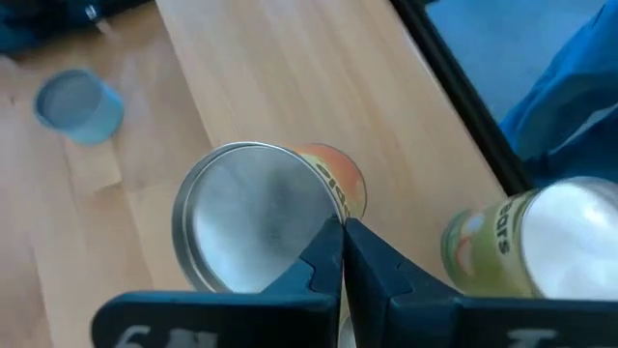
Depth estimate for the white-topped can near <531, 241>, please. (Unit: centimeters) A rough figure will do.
14
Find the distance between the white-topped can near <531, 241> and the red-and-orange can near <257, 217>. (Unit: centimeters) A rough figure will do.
13
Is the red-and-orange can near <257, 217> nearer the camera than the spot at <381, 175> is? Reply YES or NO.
YES
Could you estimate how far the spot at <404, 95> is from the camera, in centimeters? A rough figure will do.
27
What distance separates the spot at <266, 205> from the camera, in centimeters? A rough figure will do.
13
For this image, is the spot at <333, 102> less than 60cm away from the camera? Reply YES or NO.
YES
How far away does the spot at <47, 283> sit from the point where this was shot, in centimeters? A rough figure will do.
28
